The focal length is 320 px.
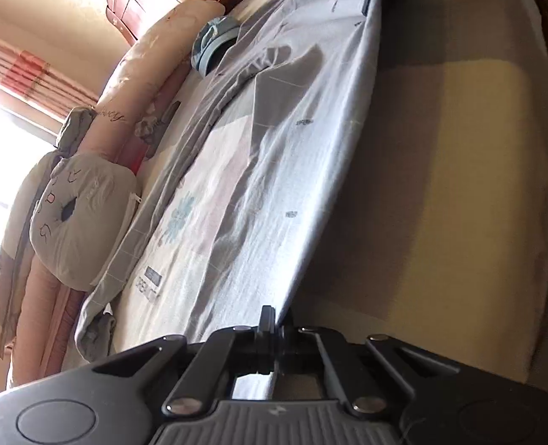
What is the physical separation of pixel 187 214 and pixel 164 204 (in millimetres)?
108

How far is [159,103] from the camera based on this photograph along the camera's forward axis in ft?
2.912

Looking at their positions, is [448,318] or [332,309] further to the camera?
[332,309]

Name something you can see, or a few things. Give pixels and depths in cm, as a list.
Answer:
- bed (450, 191): 13.7 cm

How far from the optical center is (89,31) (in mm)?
1671

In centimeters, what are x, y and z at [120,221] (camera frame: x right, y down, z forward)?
(-31.5, -0.6, 59.4)

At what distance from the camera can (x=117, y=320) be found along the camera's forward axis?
0.424 metres

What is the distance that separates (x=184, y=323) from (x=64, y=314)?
75.2 cm

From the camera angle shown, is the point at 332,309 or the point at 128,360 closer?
the point at 128,360

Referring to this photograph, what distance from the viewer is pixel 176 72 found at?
2.972 ft

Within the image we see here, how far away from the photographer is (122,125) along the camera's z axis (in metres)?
0.798

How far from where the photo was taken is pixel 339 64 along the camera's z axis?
0.228 meters

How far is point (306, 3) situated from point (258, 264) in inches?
15.08

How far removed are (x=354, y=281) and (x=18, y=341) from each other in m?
1.036

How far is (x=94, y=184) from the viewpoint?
0.624 metres

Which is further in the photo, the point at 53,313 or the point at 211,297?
the point at 53,313

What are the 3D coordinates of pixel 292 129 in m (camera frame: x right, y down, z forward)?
(0.014, -0.073, 0.239)

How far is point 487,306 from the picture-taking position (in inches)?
4.10
